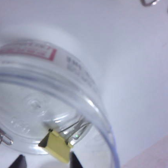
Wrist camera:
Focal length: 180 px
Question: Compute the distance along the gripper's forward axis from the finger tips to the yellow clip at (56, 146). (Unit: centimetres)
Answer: 3.3 centimetres

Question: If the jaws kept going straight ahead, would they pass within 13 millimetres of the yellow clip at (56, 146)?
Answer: Nope

